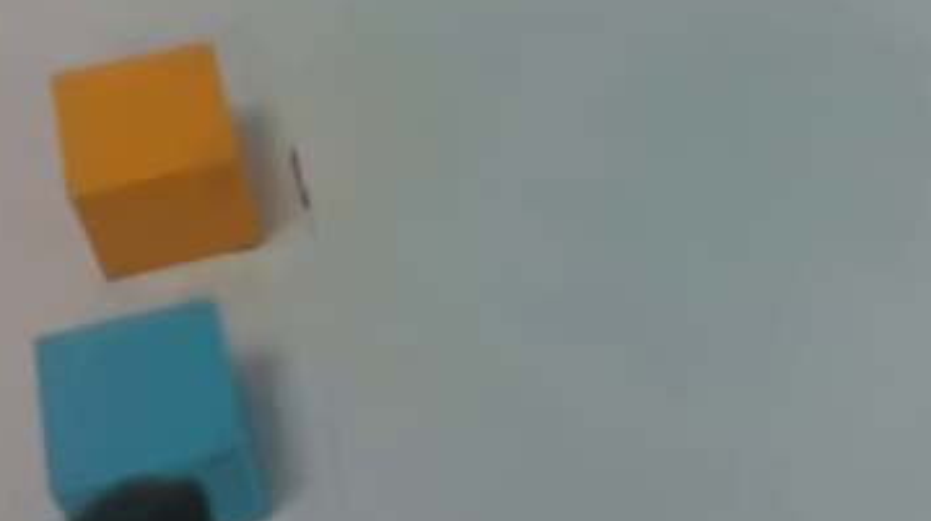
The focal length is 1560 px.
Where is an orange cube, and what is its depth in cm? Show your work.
Pixel: (149, 138)
Opposite edges: (129, 59), (175, 262)
Apparent size = sqrt((175 - 129)**2 + (262 - 59)**2) = 208 px
Real size ~ 5.3 cm
Depth = focal length * real size / apparent size = 1560 * 5.3 / 208 = 39.8 cm
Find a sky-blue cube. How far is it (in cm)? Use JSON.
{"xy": [143, 403], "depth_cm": 34.6}
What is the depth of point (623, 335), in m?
0.403
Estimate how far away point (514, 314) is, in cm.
40.6
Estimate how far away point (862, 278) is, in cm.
41.6
